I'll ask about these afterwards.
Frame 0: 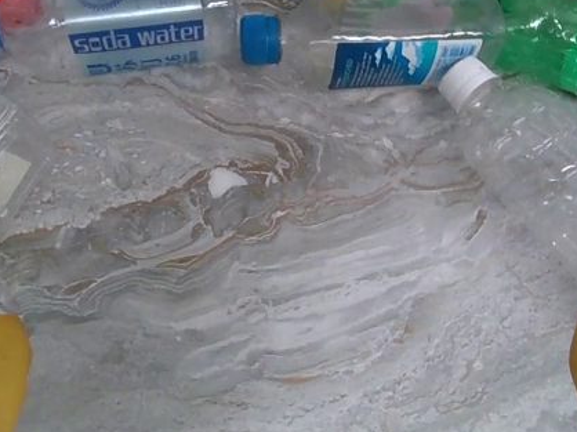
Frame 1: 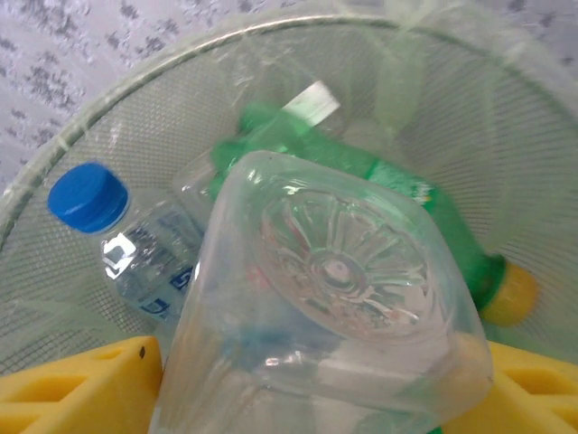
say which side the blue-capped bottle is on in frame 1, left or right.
left
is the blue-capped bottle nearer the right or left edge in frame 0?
left
